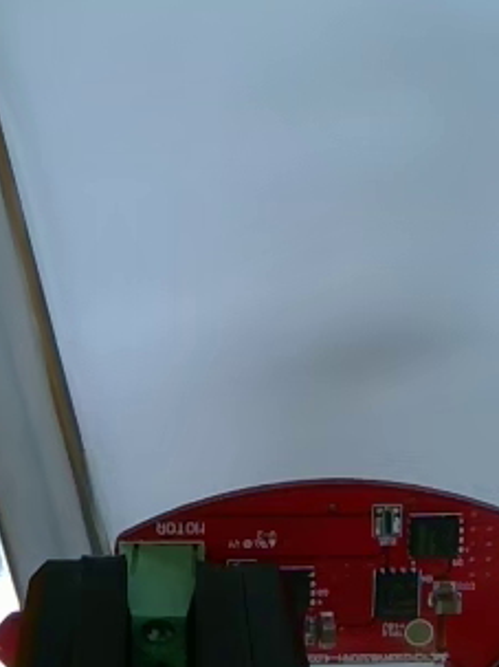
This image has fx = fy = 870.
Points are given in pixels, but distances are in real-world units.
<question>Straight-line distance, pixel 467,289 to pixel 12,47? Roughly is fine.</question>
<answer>My estimate is 10 centimeters.</answer>
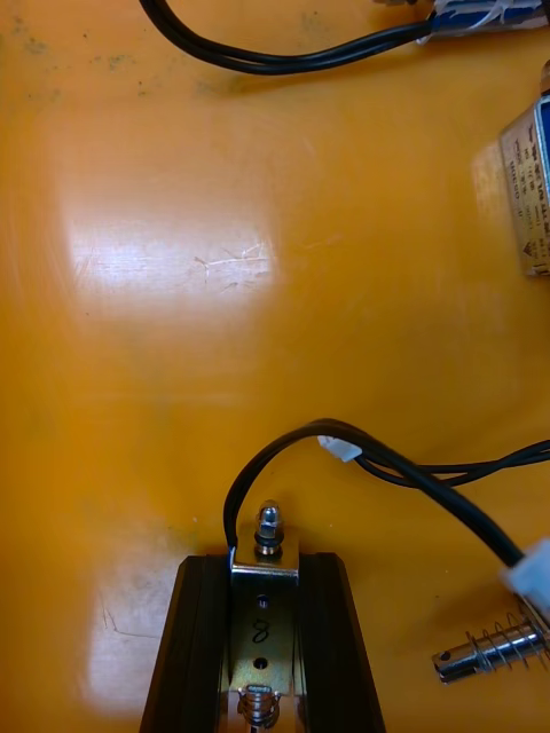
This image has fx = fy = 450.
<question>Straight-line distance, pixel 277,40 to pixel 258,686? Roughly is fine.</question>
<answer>My estimate is 13 centimeters.</answer>
